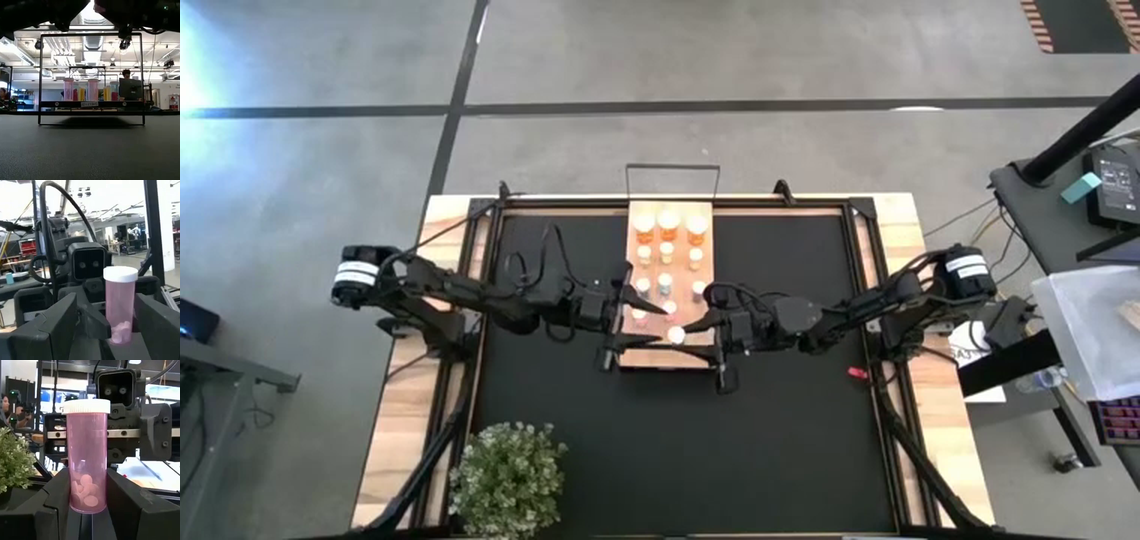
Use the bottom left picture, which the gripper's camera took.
Check whether the width of the slim pink medicine bottle located at (x=86, y=460) is under 4 centimeters. Yes
how long is the slim pink medicine bottle located at (x=86, y=460) 6.1 centimeters
From the camera, how far is the slim pink medicine bottle located at (x=86, y=460)? 8.8 centimeters
